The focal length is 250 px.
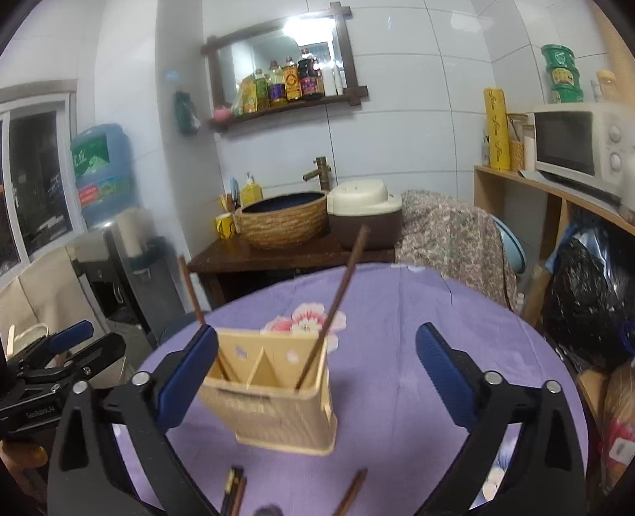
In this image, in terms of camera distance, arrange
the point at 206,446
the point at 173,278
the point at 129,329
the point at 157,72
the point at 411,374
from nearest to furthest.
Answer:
1. the point at 206,446
2. the point at 411,374
3. the point at 157,72
4. the point at 129,329
5. the point at 173,278

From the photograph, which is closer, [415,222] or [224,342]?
[224,342]

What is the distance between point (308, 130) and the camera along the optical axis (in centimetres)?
105.1

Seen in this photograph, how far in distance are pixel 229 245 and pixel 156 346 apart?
559 millimetres

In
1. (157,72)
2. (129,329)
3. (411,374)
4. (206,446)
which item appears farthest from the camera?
(129,329)

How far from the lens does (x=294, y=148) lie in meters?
1.097

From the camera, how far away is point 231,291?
1029mm

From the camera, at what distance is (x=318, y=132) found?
1.050m

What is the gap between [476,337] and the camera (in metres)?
0.348

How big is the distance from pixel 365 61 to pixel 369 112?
0.263 meters

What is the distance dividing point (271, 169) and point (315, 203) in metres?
0.462

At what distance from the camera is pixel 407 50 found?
804 millimetres

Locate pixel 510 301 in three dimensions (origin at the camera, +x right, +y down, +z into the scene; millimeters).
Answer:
(726, 165, 725)

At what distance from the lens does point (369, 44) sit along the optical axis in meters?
0.824

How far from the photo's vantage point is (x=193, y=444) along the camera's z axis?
0.246 metres

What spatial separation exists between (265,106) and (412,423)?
1191mm

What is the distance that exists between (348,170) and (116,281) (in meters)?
1.110

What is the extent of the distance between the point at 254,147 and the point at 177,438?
1186 mm

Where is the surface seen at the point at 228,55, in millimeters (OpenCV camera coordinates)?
(-458, -1041, 918)

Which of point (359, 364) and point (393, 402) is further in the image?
point (359, 364)

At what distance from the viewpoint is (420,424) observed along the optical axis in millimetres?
246

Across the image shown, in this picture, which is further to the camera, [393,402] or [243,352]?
[393,402]

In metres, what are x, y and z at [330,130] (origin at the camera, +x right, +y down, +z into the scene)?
(0.058, -0.583, 1.038)
